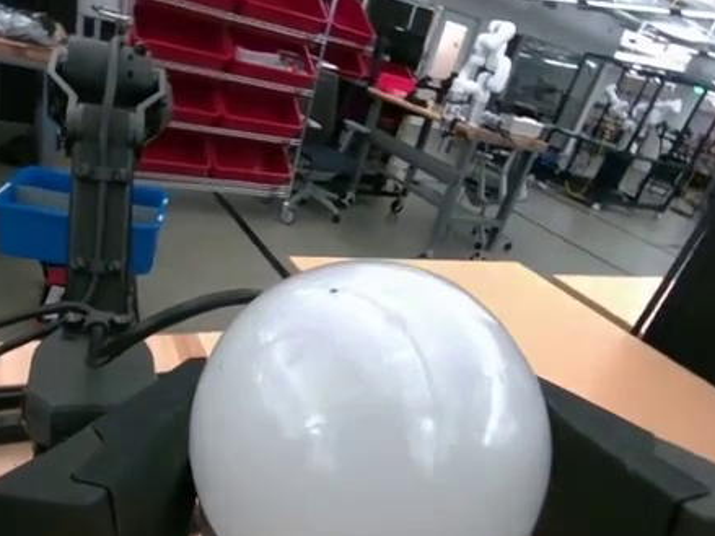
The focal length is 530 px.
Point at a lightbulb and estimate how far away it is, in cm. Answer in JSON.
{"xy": [367, 429], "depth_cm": 7.1}
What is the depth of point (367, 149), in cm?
365.0
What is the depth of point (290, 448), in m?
0.07
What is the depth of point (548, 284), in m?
1.29
